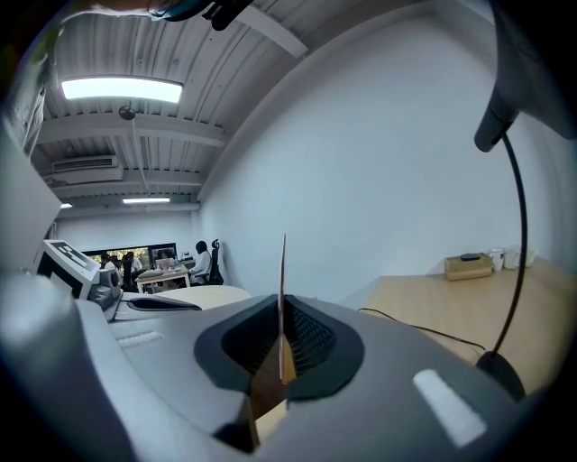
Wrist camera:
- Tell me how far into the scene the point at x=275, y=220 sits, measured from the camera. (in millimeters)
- 1317 mm
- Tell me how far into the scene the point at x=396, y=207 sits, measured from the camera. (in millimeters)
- 619 mm
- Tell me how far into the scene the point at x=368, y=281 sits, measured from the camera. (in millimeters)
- 750 mm
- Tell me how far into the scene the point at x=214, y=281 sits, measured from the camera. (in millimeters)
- 2108 mm
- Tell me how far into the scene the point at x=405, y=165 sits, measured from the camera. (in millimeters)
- 554 mm
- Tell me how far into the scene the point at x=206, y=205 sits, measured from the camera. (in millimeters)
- 3071 mm
